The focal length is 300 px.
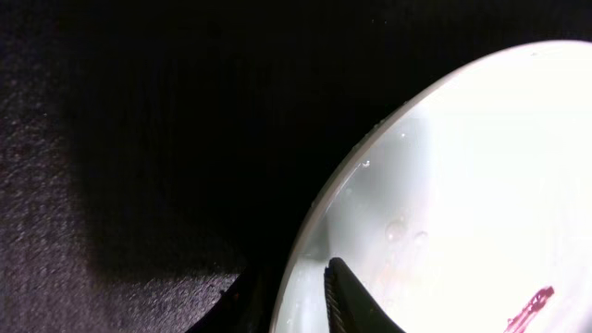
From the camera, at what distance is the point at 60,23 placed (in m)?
0.07

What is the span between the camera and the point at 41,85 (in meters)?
0.07

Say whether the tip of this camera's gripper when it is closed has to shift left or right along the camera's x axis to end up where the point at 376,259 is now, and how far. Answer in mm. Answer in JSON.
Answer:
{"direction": "right", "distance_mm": 28}

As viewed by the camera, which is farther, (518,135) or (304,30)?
(518,135)

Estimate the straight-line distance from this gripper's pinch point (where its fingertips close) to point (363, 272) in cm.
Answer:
2.4

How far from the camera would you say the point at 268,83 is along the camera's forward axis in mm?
88

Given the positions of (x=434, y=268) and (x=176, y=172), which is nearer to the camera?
(x=176, y=172)

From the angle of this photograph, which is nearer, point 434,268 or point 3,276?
point 3,276

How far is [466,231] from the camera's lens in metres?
0.11

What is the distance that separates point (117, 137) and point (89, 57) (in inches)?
0.82

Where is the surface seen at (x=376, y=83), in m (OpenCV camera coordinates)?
(0.025, -0.027, 0.097)

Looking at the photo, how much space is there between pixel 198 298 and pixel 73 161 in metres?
0.06

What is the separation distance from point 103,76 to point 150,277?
60 millimetres

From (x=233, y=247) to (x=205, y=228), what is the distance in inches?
0.44

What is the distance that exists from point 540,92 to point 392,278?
0.09 metres

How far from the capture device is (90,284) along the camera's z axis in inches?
3.45

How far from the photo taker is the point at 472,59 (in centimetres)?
10.5

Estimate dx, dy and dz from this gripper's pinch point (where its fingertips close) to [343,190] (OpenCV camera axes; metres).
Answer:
(0.015, -0.027, -0.001)

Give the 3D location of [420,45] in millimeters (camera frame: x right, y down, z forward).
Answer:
(40, -40, 98)

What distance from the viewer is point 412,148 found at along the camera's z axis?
97 mm

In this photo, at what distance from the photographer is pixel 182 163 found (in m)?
0.09

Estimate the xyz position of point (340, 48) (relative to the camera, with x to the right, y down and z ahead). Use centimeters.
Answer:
(1.3, -3.6, 9.1)

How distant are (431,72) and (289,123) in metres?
0.05

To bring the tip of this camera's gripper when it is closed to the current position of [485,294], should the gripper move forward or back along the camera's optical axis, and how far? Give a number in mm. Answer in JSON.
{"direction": "forward", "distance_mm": 32}

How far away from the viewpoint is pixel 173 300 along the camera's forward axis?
96mm
